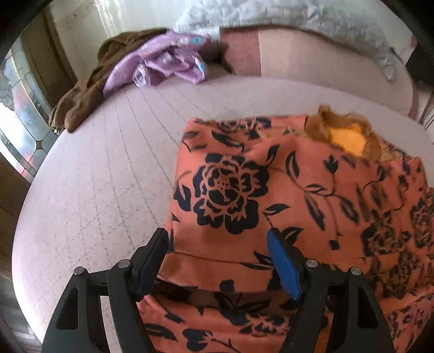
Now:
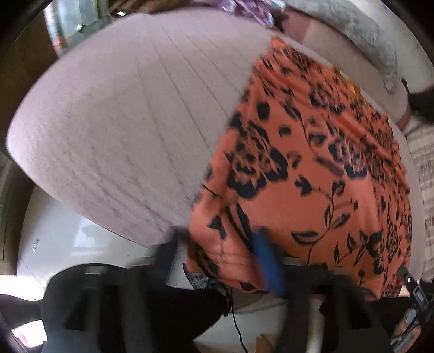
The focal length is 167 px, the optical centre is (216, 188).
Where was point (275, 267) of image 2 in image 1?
on the gripper
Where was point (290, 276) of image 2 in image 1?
on the gripper
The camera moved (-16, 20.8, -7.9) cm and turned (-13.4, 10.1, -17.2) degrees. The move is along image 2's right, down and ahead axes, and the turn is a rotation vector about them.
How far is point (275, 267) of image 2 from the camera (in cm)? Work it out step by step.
Match in image 1: it moves with the camera, so can't triangulate
Depth by eye ≈ 7.4 cm
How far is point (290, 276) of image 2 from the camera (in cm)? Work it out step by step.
Match in image 1: it moves with the camera, so can't triangulate
Depth by eye ≈ 6.5 cm
